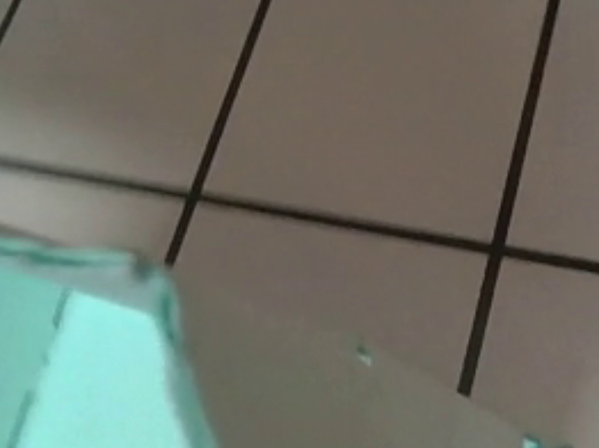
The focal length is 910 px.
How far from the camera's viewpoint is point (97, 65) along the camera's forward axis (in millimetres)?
331

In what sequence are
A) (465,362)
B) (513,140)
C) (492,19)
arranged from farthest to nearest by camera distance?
(492,19) > (513,140) > (465,362)

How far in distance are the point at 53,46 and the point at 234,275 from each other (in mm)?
122

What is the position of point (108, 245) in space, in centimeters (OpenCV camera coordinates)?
(-6.1, 0.7, 29.8)

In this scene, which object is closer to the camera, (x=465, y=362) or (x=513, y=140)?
(x=465, y=362)

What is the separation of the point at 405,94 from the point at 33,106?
0.441ft

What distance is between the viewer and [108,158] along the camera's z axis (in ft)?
1.025

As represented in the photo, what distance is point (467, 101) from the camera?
285mm

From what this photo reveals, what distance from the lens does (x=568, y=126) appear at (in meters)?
0.272

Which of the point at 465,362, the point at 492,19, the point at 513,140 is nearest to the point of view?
the point at 465,362

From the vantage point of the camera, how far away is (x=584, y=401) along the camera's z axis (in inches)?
9.36

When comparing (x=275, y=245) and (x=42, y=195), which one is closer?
(x=275, y=245)

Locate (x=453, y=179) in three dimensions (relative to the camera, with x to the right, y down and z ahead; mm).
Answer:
(48, -14, 275)

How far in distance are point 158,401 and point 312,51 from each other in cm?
12.8

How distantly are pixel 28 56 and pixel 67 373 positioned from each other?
0.132 m

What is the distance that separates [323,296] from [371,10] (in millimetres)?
104

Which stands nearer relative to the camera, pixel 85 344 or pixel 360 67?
pixel 85 344

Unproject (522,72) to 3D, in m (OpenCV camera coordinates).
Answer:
(0.072, -0.049, 0.284)

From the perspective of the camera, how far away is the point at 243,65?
1.032 ft

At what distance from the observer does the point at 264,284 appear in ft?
0.911

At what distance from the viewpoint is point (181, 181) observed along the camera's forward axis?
301mm

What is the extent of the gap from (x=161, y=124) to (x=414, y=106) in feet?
0.285

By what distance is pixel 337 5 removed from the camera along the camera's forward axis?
0.314 metres
